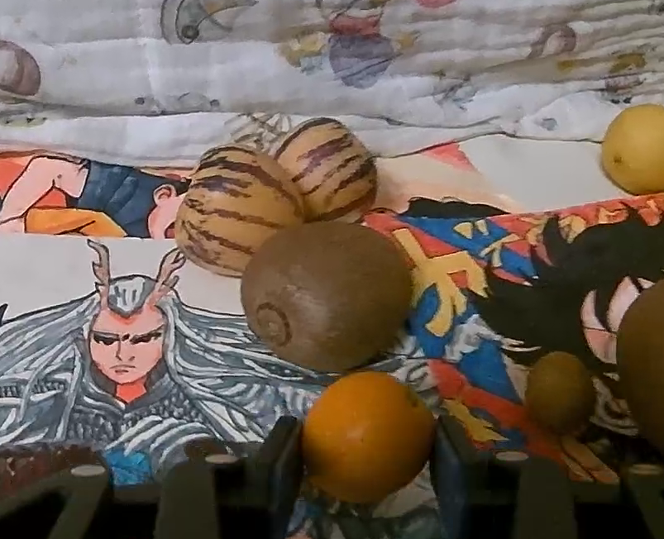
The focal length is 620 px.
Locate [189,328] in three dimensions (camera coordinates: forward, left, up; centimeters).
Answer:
(23.1, 5.5, -2.3)

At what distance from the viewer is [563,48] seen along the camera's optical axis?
0.351 meters

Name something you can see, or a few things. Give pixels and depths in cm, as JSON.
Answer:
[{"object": "poster", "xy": [31, 339], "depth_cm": 21.2}]

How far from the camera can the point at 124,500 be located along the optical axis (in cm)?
9.6

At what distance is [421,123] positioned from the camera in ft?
1.133

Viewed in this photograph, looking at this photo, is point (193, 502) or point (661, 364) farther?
point (661, 364)

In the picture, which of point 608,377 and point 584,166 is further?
point 584,166

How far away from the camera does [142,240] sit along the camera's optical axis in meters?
0.264

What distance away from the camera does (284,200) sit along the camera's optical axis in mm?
234

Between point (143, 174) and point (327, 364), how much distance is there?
149mm

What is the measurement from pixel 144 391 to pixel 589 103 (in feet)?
1.132

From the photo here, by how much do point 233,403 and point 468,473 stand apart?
0.113 m

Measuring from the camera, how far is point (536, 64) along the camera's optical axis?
0.353 m

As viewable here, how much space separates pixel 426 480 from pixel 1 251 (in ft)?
0.645

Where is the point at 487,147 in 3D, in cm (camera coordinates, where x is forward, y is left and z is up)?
(36.2, -9.5, 7.5)

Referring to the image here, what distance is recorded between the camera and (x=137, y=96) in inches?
11.22

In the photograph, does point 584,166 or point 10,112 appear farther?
point 584,166

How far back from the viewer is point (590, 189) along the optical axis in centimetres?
34.0
